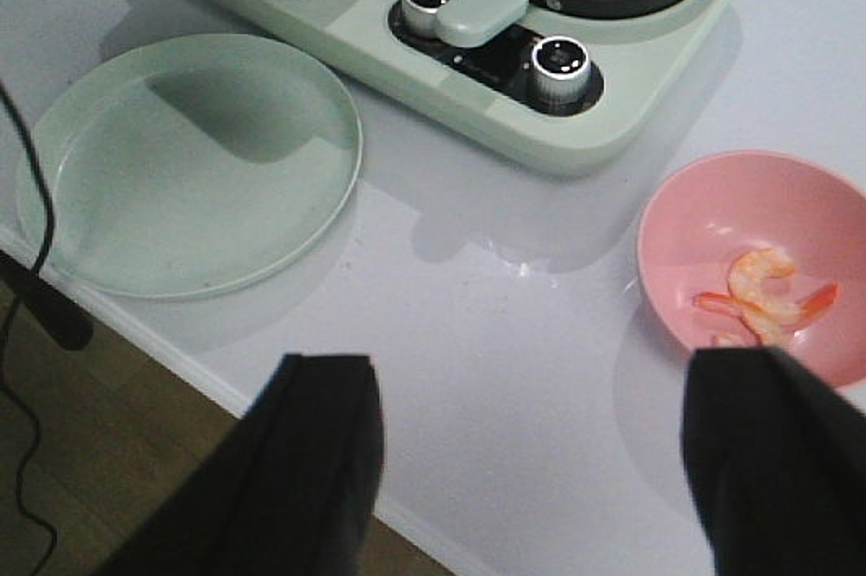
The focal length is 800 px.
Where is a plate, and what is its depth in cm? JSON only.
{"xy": [201, 157], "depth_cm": 46.7}
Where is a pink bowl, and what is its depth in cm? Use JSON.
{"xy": [736, 204], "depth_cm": 43.2}
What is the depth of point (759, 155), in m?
0.419
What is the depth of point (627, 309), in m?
0.432
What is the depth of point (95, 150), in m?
0.468
